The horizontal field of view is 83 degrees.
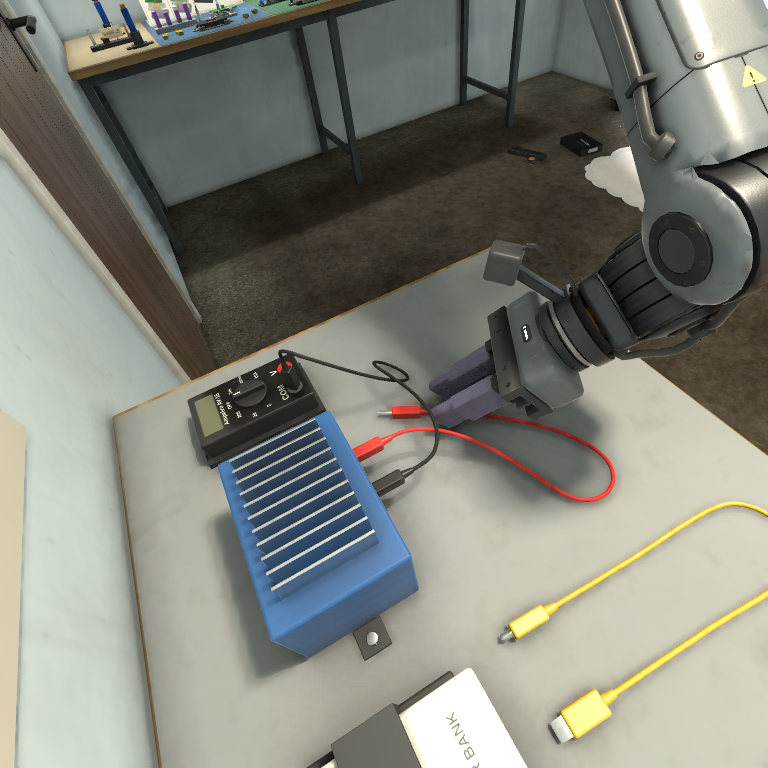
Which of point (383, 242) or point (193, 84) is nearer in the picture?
point (383, 242)

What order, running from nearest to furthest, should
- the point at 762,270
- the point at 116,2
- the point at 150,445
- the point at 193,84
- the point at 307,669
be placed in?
1. the point at 762,270
2. the point at 307,669
3. the point at 150,445
4. the point at 116,2
5. the point at 193,84

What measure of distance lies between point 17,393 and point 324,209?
216.2 cm

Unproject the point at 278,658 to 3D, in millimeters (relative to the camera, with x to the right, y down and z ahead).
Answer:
(-82, 212, 332)

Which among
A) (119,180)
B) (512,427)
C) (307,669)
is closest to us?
(307,669)

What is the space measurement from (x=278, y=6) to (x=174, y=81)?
71.1 cm

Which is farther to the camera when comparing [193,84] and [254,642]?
[193,84]

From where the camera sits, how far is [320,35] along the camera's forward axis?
7.630 feet

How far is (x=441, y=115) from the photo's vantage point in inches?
113.10

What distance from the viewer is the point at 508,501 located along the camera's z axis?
38.6cm

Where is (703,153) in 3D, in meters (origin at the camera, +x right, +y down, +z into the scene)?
(0.155, -0.112, 0.208)

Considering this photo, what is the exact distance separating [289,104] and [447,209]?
3.864ft

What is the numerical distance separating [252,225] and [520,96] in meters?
2.061

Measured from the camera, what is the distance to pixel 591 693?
0.289m

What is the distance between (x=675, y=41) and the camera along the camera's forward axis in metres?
0.211

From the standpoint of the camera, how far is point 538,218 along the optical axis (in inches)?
79.39

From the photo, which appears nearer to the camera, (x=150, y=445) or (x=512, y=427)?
(x=512, y=427)

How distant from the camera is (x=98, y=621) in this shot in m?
0.319

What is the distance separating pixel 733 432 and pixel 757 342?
1395mm

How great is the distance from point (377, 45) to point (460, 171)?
0.916 meters

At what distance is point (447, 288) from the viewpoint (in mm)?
574

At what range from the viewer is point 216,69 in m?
2.213

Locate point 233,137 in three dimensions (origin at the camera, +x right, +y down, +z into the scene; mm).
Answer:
(-860, -1409, 2452)
